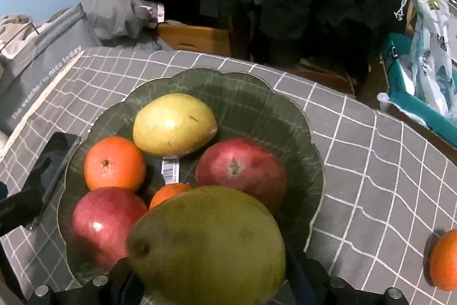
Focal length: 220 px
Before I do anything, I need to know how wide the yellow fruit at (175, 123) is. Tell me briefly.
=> The yellow fruit at (175, 123) measures 7.8 centimetres across.
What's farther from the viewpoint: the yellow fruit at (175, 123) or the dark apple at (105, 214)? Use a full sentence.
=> Comparing the yellow fruit at (175, 123) with the dark apple at (105, 214), the object at greater depth is the yellow fruit.
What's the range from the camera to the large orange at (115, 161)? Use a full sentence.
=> From where the picture was taken, the large orange at (115, 161) is about 18.1 centimetres away.
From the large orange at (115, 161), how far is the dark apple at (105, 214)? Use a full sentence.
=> In the real scene, the large orange at (115, 161) and the dark apple at (105, 214) are separated by 6.0 centimetres, point to point.
